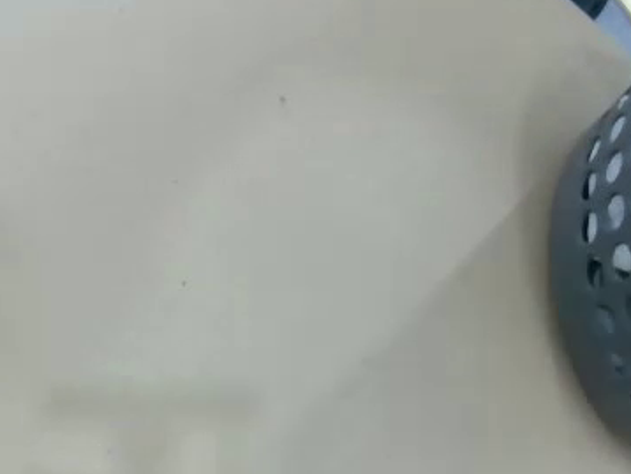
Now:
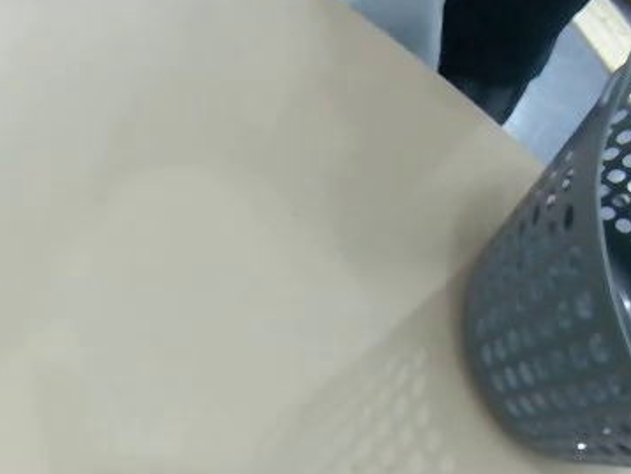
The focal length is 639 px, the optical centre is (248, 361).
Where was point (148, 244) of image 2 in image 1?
[40, 155]
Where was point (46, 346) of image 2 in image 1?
out of view
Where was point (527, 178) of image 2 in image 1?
[612, 59]
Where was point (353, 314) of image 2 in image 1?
[387, 256]
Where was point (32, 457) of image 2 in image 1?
out of view
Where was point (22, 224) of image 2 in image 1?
out of view
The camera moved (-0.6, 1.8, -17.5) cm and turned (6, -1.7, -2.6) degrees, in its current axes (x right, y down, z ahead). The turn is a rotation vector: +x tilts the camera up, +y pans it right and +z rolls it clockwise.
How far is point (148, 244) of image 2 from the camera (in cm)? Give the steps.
In image 1: (40, 155)
Lens distortion: too large to triangulate
Estimated depth ≈ 42.3 cm
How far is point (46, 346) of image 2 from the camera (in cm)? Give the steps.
In image 1: out of view, so can't triangulate
Estimated depth ≈ 39.8 cm
